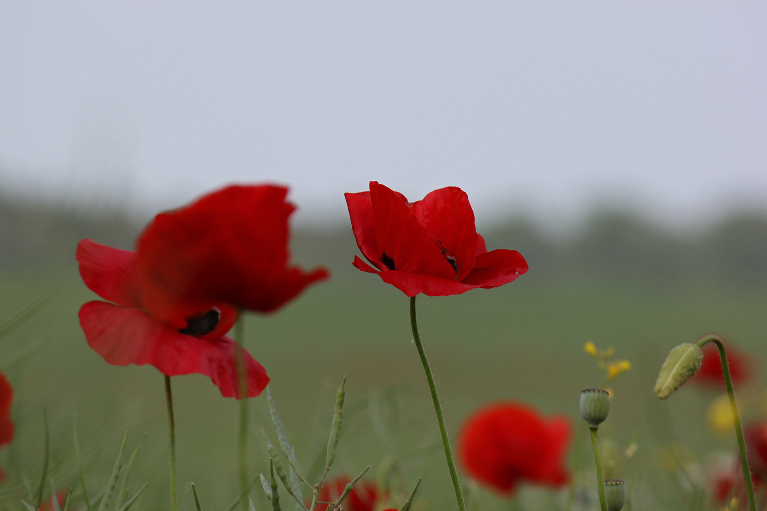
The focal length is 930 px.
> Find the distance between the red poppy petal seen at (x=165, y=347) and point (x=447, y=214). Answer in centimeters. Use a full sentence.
Point (x=447, y=214) lies at a distance from the red poppy petal seen at (x=165, y=347) of about 11.9 centimeters.
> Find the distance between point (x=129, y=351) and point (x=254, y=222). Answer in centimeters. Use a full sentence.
Point (x=254, y=222) lies at a distance from point (x=129, y=351) of about 6.0 centimeters.
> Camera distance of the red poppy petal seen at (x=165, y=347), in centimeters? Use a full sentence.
The depth of the red poppy petal seen at (x=165, y=347) is 29.4 centimeters.
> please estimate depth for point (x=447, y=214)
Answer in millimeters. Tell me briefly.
The camera is separated from point (x=447, y=214) by 352 millimeters.
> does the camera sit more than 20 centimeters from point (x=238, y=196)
Yes
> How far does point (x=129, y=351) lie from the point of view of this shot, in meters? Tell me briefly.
Along the camera's viewing axis, point (x=129, y=351) is 0.292 meters out.
